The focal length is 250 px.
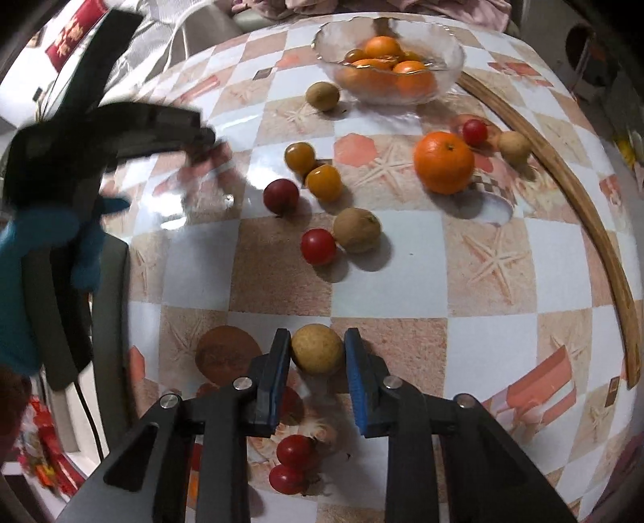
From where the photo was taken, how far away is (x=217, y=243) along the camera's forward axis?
16.3cm

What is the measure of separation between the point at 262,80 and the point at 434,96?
0.584 ft

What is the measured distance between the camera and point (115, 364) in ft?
0.512

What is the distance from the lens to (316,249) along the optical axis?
12.8 cm

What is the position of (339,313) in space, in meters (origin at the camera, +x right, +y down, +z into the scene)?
(0.013, 0.021, 0.134)

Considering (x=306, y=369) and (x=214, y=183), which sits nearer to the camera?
(x=306, y=369)

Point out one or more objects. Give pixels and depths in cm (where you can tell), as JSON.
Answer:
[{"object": "yellowish round fruit", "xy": [317, 349], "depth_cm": 10.5}, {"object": "curved wooden strip", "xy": [596, 227]}, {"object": "glass bowl", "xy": [450, 64]}, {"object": "brown fruit", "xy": [356, 230], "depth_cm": 12.2}]

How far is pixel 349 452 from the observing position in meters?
0.115

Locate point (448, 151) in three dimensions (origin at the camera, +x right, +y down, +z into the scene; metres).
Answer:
(0.071, -0.067, 0.108)

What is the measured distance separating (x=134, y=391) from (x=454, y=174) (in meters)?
0.286

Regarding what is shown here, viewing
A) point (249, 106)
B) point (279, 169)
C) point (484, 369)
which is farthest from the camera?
point (249, 106)

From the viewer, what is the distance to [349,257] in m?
0.139

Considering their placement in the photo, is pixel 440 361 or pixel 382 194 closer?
pixel 440 361

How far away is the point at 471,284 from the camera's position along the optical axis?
0.120 metres

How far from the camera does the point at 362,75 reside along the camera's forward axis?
120 millimetres

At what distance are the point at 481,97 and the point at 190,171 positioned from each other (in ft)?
0.880

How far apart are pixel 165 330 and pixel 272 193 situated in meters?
0.128

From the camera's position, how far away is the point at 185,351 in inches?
5.95
